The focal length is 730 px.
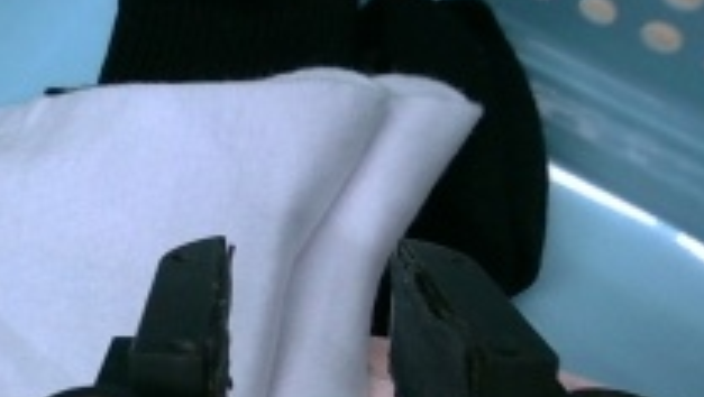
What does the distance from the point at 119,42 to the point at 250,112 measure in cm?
6.9

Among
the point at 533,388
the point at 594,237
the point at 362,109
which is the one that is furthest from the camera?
the point at 594,237

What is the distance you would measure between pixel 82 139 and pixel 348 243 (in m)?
0.069

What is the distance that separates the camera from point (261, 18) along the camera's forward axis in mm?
196

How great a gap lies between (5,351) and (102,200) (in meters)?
0.046

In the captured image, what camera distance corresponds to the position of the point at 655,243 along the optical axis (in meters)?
0.177

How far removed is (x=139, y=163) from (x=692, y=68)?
123mm

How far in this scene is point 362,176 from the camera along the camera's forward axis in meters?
0.151

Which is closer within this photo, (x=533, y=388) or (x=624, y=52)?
(x=533, y=388)

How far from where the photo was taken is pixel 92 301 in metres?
0.161

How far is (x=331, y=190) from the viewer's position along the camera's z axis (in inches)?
5.90

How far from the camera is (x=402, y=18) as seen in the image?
17.9 cm

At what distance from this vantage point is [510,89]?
0.168 metres

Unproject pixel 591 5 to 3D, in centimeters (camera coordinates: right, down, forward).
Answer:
(5.2, -4.3, 17.6)

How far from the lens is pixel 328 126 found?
0.148 metres

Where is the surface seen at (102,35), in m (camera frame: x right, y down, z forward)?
(-0.077, -0.051, 0.223)

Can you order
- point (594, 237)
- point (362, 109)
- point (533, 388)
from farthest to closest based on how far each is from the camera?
point (594, 237), point (362, 109), point (533, 388)

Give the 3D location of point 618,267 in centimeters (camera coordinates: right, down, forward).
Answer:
(6.0, 1.6, 17.6)

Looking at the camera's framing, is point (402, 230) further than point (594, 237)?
No

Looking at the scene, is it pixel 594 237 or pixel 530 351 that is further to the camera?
pixel 594 237

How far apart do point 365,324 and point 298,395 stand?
20mm

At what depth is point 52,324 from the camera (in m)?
0.163

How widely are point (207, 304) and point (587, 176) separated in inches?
4.97
